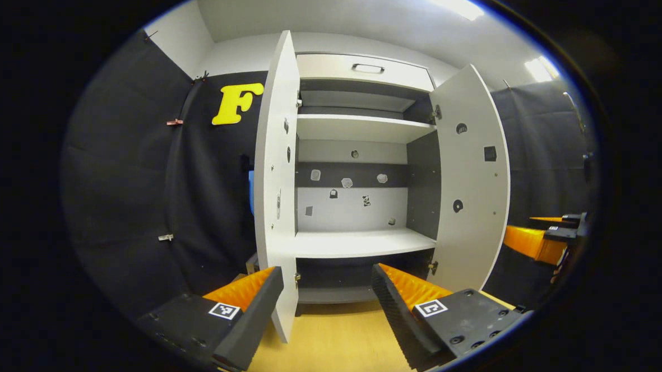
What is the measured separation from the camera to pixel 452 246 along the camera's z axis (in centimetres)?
16.5

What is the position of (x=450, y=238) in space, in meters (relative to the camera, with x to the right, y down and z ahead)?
(0.143, 0.072, 0.171)

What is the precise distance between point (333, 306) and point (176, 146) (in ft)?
1.364

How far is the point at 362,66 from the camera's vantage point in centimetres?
18.3

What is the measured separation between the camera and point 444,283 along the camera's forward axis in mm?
160

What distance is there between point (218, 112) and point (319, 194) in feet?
0.756

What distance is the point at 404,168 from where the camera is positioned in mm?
282

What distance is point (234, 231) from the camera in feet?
0.821

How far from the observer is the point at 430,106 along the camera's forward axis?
0.194m

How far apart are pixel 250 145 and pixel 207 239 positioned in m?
0.196

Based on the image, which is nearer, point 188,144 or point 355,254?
point 355,254

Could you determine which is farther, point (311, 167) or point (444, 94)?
point (311, 167)

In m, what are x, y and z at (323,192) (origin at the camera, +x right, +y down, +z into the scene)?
(-0.012, 0.011, 0.271)

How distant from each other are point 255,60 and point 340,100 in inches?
7.54

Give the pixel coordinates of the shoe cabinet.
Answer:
(359, 148)

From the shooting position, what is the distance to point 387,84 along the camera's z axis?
0.188 m

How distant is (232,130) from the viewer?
23.9cm

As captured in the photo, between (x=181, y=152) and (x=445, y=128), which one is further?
(x=181, y=152)
